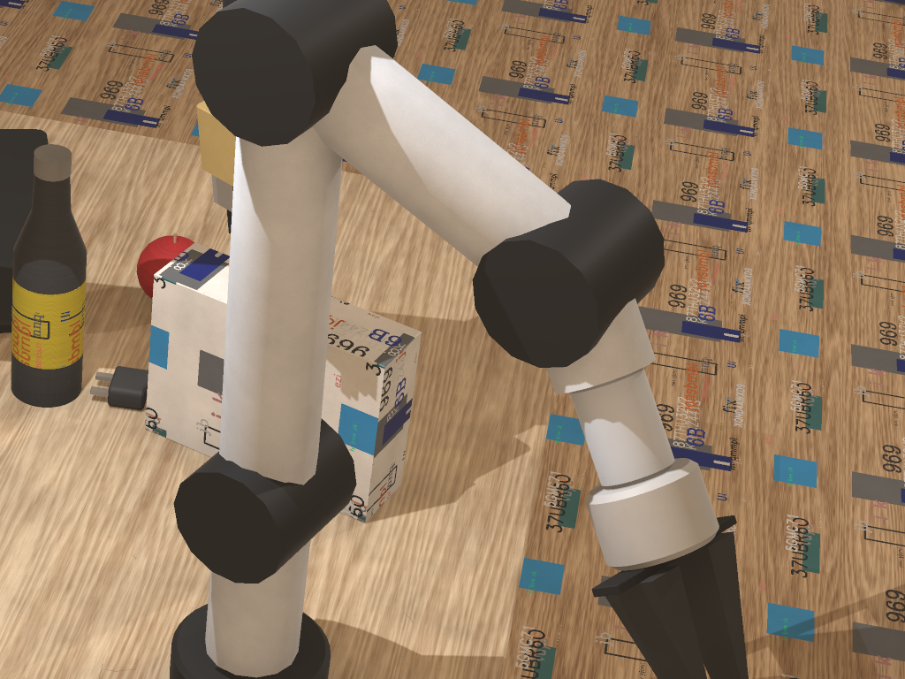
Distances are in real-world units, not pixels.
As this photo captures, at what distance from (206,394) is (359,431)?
14.4cm

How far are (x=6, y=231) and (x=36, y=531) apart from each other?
1.393 feet

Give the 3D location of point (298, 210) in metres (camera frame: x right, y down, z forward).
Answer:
(-0.097, -0.081, 1.467)

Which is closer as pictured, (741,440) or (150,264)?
(150,264)

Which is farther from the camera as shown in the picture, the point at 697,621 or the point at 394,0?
the point at 394,0

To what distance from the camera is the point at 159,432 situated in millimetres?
1960

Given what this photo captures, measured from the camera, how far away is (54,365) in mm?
1952

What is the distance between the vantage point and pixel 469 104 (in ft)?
12.386

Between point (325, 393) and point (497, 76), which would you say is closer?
point (325, 393)

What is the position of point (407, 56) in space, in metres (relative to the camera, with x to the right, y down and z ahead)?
(-0.074, -0.472, 3.889)

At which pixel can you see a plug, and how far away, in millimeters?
(124,387), 1977 millimeters

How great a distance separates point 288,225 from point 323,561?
455mm

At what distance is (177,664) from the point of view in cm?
168.9

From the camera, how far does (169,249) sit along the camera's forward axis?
2092 mm

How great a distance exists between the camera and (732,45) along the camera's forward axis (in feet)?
13.347

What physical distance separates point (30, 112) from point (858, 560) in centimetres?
147.4

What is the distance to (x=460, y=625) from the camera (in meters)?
1.809

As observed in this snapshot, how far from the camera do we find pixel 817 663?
2745 millimetres
